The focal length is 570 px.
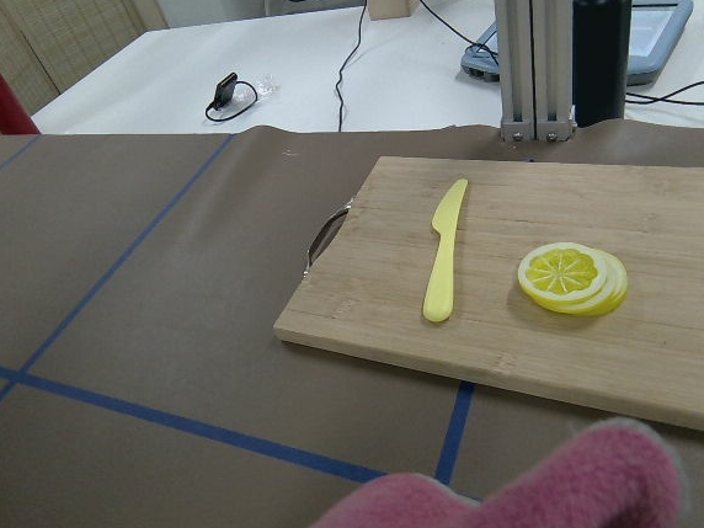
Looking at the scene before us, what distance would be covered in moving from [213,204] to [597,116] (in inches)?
18.73

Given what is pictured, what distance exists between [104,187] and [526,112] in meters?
0.53

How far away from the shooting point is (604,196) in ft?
1.55

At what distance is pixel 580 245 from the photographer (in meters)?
0.41

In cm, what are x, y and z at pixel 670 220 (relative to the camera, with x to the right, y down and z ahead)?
(24.5, -3.3, 43.7)

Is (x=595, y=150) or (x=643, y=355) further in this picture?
(x=595, y=150)

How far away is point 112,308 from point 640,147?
1.718 feet

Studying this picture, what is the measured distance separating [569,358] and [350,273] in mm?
189

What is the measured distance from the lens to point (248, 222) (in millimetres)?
603

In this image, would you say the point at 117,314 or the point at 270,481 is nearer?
the point at 270,481

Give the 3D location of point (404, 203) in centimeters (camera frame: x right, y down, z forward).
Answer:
(4.9, -5.7, 53.4)

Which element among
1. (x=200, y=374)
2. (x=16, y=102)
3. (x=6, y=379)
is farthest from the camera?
(x=16, y=102)

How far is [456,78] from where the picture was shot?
0.94m

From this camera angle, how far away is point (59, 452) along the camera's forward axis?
441 millimetres

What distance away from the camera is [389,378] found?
0.41 metres

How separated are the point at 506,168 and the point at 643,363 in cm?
23.8

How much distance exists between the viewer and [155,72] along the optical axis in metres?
1.33

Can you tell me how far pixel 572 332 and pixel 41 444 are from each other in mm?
412

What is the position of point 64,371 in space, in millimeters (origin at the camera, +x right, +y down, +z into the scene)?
(-255, 95, 506)

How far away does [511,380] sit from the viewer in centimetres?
37.5

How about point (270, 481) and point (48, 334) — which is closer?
point (270, 481)

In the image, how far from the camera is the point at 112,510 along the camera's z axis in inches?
15.45

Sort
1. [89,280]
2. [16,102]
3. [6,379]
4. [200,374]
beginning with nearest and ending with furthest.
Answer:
[200,374] → [6,379] → [89,280] → [16,102]
